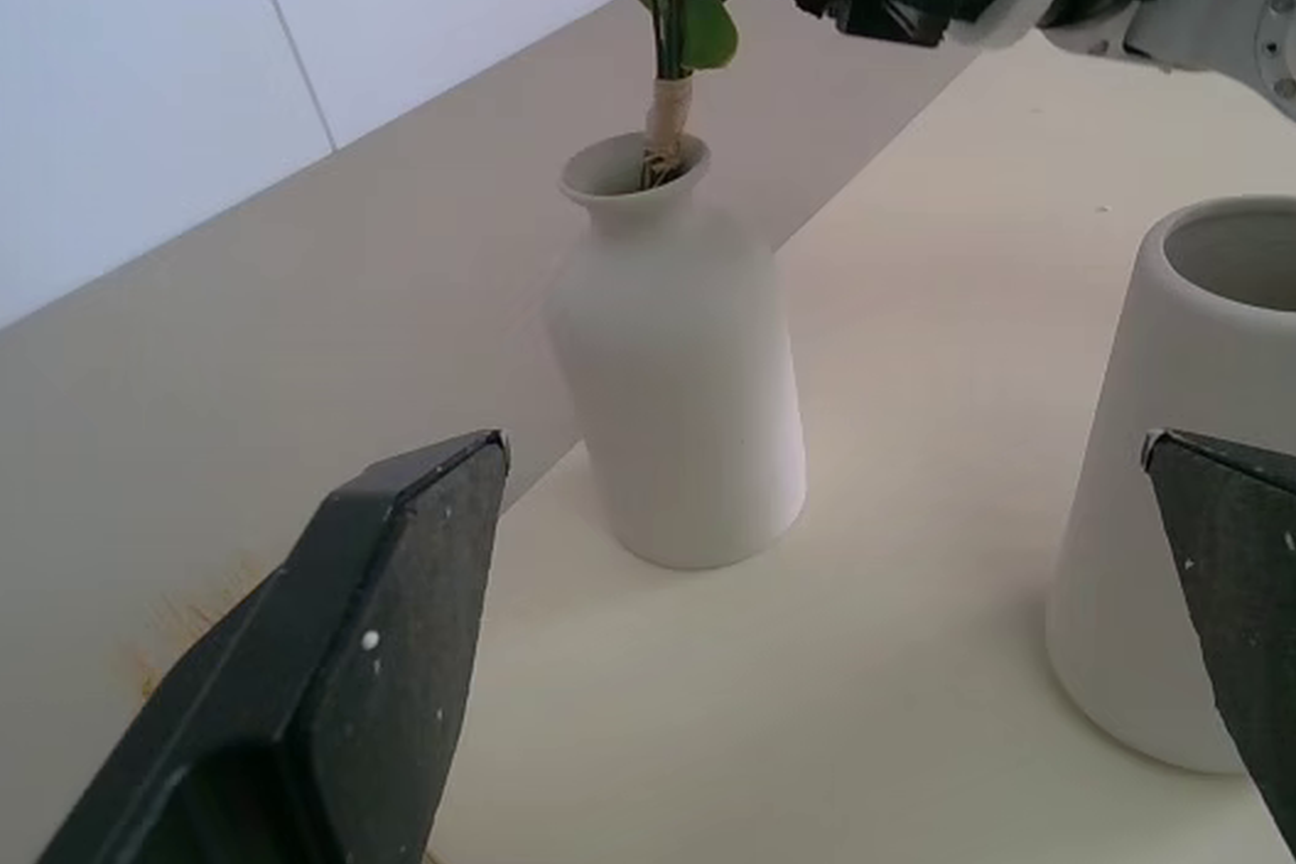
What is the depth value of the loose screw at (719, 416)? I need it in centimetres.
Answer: not visible
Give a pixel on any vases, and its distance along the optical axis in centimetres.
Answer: (676, 381), 30.7 cm
